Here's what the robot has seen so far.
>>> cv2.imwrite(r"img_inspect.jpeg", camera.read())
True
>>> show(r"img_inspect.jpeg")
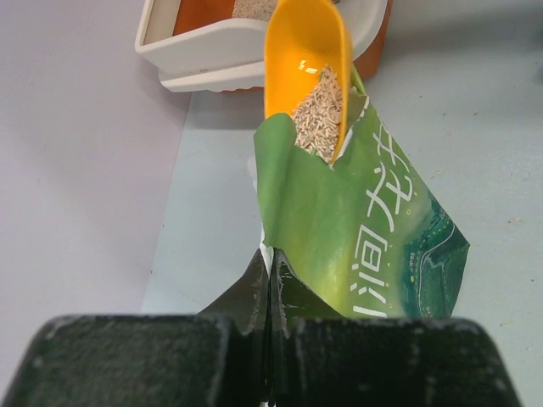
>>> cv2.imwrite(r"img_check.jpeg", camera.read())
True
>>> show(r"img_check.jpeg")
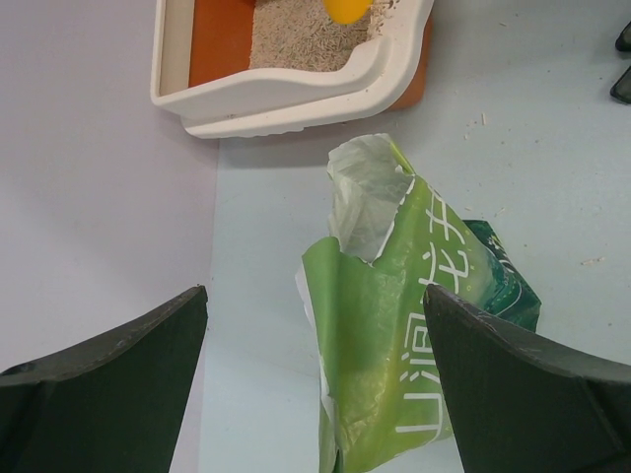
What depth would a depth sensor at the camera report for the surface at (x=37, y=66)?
480 millimetres

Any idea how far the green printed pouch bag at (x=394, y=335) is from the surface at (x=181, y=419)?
147 millimetres

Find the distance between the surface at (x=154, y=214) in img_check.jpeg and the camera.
614 millimetres

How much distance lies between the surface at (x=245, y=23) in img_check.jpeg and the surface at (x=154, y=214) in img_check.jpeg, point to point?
342 millimetres

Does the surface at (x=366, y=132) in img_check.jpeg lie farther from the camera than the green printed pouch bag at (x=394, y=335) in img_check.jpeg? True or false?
true

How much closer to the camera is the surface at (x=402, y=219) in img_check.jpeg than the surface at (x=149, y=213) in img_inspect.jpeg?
396 millimetres

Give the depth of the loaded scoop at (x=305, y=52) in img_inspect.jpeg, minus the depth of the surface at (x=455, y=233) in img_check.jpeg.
-61 millimetres

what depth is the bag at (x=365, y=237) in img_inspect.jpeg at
204 millimetres

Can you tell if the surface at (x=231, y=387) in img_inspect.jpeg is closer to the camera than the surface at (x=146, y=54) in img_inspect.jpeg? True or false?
true

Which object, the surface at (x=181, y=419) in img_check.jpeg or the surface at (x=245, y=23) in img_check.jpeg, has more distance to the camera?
the surface at (x=245, y=23) in img_check.jpeg

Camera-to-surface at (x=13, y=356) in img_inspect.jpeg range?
496 millimetres

